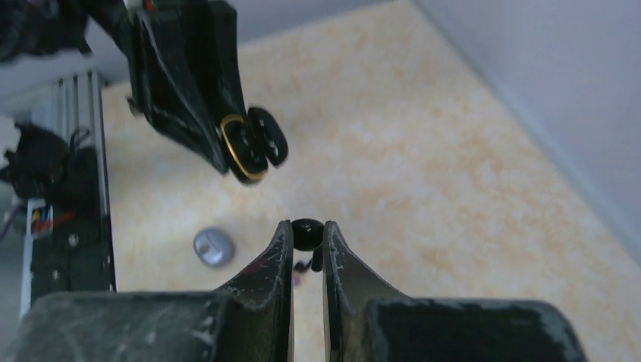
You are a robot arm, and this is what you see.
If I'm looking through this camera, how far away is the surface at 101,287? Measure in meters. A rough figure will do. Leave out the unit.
0.48
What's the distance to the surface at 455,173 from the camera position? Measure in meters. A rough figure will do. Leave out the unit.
0.53
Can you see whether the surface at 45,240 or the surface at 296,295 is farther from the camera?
surface at 45,240
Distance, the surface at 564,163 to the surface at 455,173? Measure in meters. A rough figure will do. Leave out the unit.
0.18
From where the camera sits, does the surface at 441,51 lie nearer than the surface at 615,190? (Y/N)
N
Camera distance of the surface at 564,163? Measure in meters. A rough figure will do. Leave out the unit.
0.53
